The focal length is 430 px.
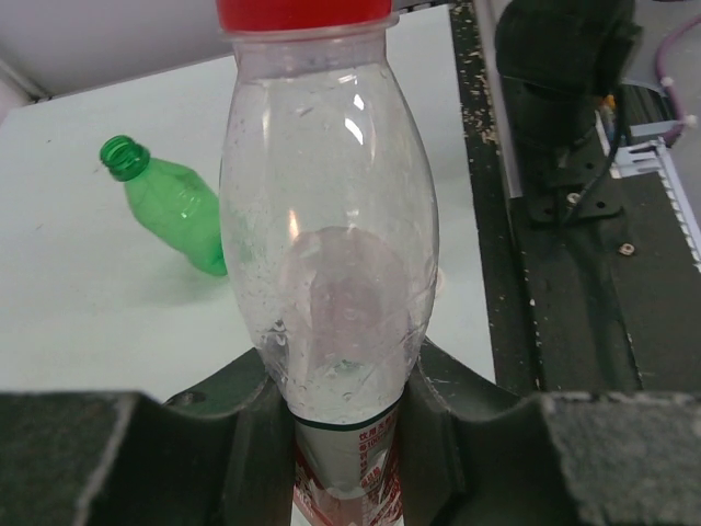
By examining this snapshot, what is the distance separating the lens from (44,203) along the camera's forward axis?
21.72 inches

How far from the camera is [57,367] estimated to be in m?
0.423

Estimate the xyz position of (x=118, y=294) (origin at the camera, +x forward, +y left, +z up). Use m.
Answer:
(0.446, 0.247, -0.029)

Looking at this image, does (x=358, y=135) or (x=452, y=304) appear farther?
(x=452, y=304)

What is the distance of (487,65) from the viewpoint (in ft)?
1.539

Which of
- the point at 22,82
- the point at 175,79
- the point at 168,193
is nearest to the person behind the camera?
the point at 168,193

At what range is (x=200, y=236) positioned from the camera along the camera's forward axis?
1.181ft

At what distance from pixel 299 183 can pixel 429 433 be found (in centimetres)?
5.0

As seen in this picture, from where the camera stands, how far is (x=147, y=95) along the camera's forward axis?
60.5 centimetres

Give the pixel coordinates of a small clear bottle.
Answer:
(329, 241)

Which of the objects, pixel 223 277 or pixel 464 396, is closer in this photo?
pixel 464 396

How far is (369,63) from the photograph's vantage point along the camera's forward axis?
0.244 feet

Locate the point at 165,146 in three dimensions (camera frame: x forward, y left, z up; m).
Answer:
(0.540, 0.239, 0.152)

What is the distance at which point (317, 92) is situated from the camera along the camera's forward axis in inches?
2.85

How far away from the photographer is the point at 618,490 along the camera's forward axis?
3.0 centimetres

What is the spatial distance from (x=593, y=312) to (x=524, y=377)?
0.070m

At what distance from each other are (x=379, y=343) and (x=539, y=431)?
4.6cm

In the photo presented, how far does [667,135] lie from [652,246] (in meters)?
0.112
